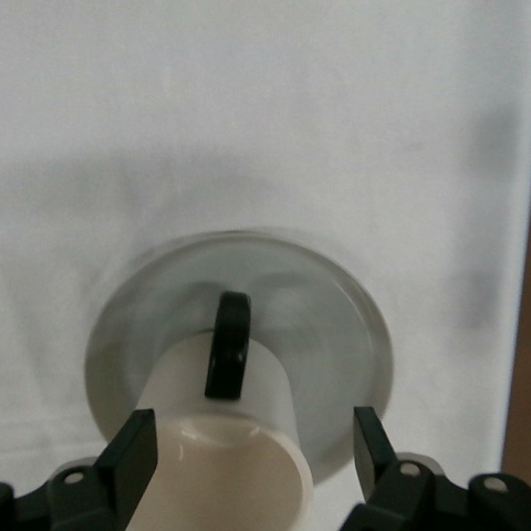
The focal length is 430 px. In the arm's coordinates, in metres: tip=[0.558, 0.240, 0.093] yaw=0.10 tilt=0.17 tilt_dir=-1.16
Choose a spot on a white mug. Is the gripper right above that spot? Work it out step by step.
White mug: at (231, 472)
Where the gripper would land: (254, 324)
Offset right in the image ≈ -0.012 m
Offset up in the image ≈ -0.044 m
Image right, in the arm's axes = (cos(yaw), sin(yaw)) = (cos(0.10), sin(0.10)) = (0.995, 0.100)
Image up, in the arm's axes = (-sin(yaw), cos(yaw)) = (-0.100, 0.995)
Move = offset right · image right + offset up · image up = -0.012 · (0.995, 0.100) + (-0.044) · (-0.100, 0.995) = (-0.008, -0.045) m
Goal = tip + move = (0.558, 0.240) + (-0.008, -0.045) = (0.550, 0.195) m
Length of the move = √((-0.008)² + (-0.045)²) = 0.046 m
Lined up (within 0.02 m)? 0.046 ≥ 0.02, so no
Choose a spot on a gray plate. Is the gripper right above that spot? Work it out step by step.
Gray plate: at (315, 318)
Where the gripper would land: (254, 324)
Offset right in the image ≈ 0.036 m
Offset up in the image ≈ 0.002 m
Image right, in the arm's axes = (cos(yaw), sin(yaw)) = (cos(0.10), sin(0.10)) = (0.995, 0.100)
Image up, in the arm's axes = (-sin(yaw), cos(yaw)) = (-0.100, 0.995)
Move = offset right · image right + offset up · image up = 0.036 · (0.995, 0.100) + 0.002 · (-0.100, 0.995) = (0.036, 0.006) m
Goal = tip + move = (0.558, 0.240) + (0.036, 0.006) = (0.594, 0.246) m
Length of the move = √(0.036² + 0.006²) = 0.036 m
Lined up (within 0.02 m)? 0.036 ≥ 0.02, so no
